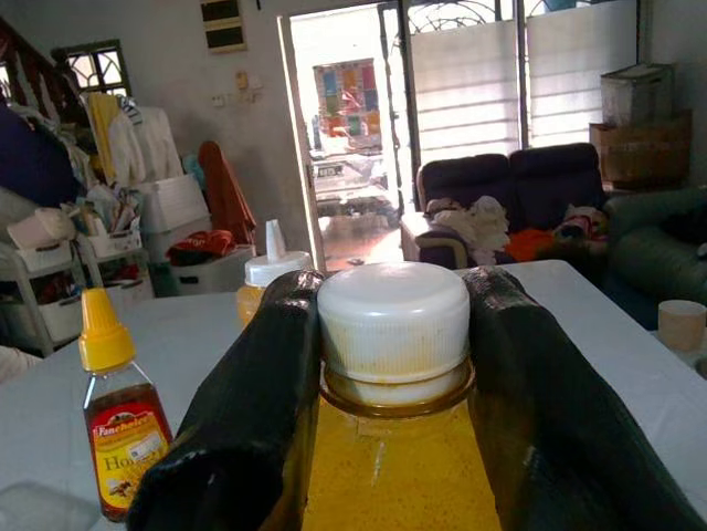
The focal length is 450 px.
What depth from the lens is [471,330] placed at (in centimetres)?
8.6

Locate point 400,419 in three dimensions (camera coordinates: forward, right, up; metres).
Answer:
(0.080, 0.008, -0.028)

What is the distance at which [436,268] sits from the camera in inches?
3.66

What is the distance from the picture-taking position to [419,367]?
77mm

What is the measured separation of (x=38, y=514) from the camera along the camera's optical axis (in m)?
0.327

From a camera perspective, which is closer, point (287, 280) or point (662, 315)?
point (287, 280)

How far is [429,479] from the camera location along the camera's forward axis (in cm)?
8.2

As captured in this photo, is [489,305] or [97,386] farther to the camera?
[97,386]

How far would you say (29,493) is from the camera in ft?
1.155

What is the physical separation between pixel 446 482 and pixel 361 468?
16mm

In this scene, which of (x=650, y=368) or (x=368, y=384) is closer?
(x=368, y=384)

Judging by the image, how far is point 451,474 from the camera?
0.267 ft

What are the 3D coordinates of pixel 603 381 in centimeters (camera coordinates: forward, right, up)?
(6.6, 3.7, -1.7)

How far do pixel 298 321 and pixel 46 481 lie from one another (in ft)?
1.343

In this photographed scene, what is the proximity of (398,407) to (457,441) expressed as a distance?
0.013m

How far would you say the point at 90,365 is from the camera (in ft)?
0.927

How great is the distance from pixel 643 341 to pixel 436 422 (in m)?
0.474
